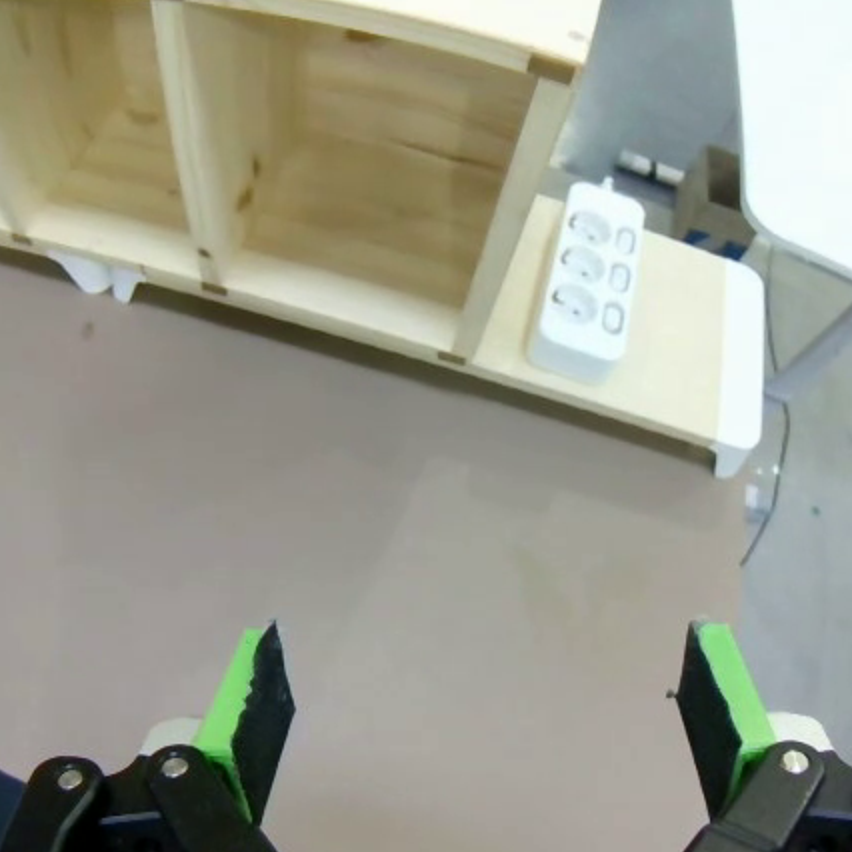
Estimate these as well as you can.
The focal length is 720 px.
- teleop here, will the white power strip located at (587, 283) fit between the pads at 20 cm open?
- yes
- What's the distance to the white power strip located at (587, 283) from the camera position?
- 55.4 cm
